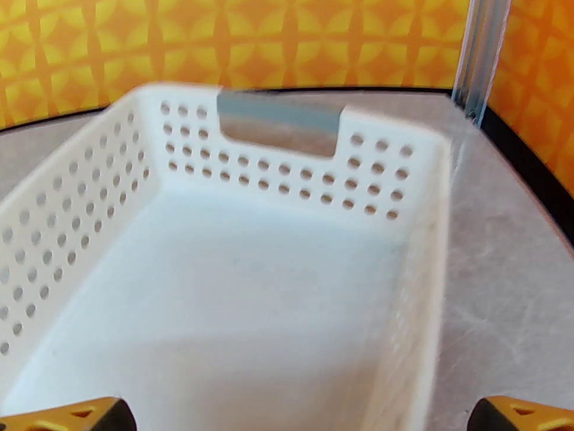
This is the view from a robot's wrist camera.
Q: How far laterally do the gripper fingers have to travel to be aligned with the tray at (x=254, y=291)?
(1) 26 mm right
(2) 26 mm left
A: (2) 26 mm left
Q: how much further does the gripper need to advance to be level with the tray at (x=254, y=291)
(1) 126 mm
(2) 74 mm
(3) 44 mm
A: (1) 126 mm
